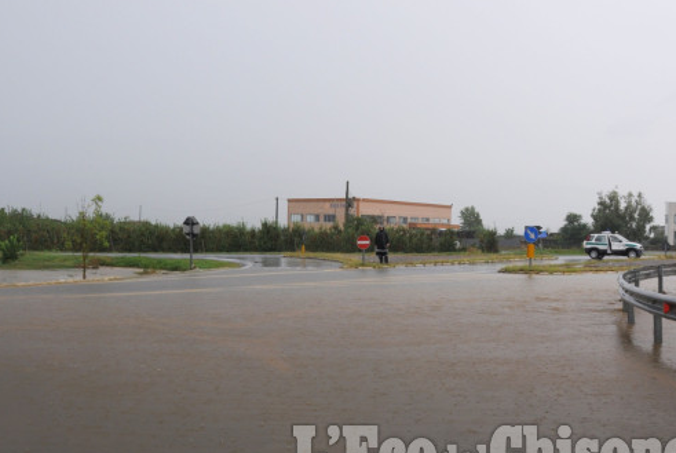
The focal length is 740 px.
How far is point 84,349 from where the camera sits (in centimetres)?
919

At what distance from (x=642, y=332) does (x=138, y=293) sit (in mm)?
10763

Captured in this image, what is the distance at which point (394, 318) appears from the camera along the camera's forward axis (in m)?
12.6

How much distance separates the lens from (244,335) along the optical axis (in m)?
10.5

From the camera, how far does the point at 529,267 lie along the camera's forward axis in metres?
27.5

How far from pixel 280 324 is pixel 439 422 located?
6.14 m

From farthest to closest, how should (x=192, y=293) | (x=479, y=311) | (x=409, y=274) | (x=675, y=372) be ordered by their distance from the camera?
(x=409, y=274)
(x=192, y=293)
(x=479, y=311)
(x=675, y=372)

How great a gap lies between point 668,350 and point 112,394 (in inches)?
280

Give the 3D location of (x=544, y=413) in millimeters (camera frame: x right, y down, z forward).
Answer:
(1714, 1555, 6242)

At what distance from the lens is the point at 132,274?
24.5 m

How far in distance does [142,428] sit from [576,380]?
438 centimetres

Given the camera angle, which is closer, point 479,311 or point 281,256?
point 479,311

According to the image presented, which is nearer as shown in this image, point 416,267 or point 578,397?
point 578,397

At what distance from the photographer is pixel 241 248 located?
50827 mm

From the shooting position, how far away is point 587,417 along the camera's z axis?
6.14m

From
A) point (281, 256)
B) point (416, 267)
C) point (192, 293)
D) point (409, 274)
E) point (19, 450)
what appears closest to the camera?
point (19, 450)

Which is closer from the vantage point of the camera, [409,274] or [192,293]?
[192,293]

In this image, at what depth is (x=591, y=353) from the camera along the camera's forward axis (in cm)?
937

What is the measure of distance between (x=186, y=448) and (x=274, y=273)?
800 inches

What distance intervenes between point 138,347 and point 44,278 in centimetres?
1525

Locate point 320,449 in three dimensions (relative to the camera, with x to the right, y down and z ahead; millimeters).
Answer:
(-128, 1575, 5261)

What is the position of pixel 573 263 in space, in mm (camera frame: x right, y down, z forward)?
(11027, 1736, 35008)

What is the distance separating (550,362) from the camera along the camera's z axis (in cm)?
859
